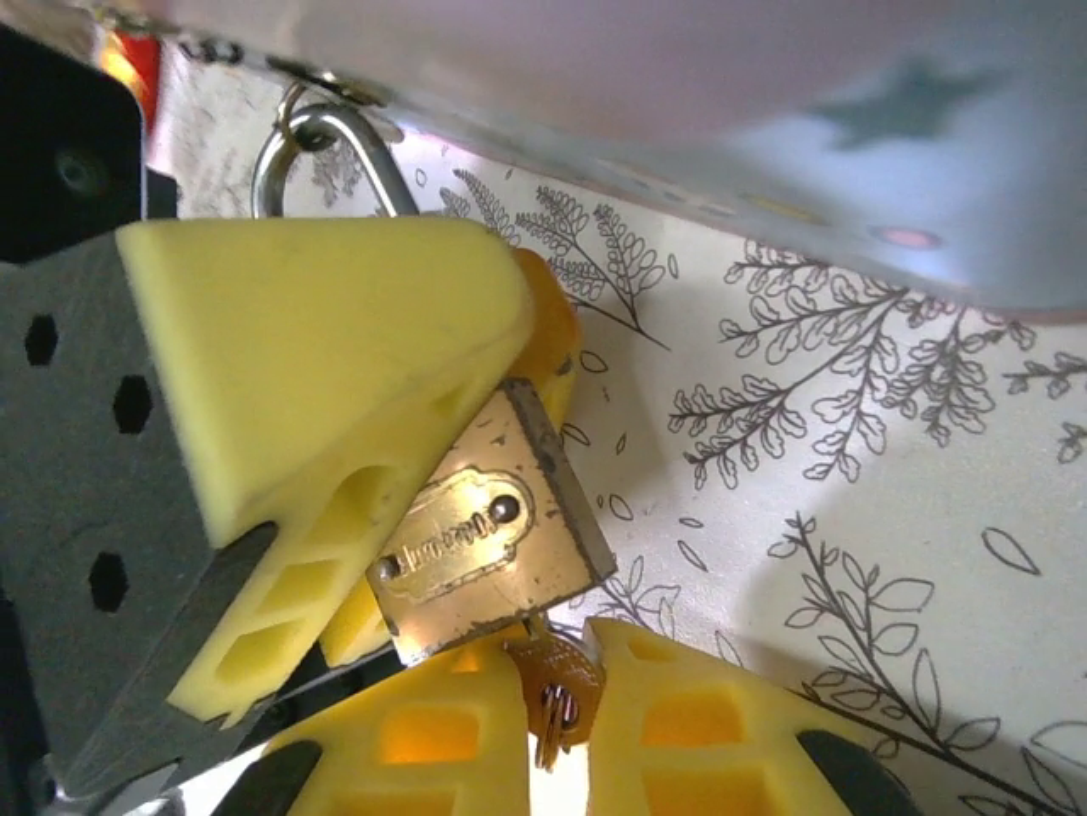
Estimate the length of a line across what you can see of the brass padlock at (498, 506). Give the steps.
Real size ≈ 2.6 cm
Edges: (374, 563), (572, 473)
Apparent size = sqrt((572 - 374)^2 + (563 - 473)^2) = 217 px
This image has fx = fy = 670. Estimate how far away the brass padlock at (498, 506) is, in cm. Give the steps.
Distance from the camera = focal length * real size / apparent size = 670 * 2.6 / 217 = 8.0 cm
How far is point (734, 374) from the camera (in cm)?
8.9
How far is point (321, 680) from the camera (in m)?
0.100
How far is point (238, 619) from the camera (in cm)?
6.7
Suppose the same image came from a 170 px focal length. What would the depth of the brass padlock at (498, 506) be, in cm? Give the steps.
Distance from the camera = focal length * real size / apparent size = 170 * 2.6 / 217 = 2.0 cm
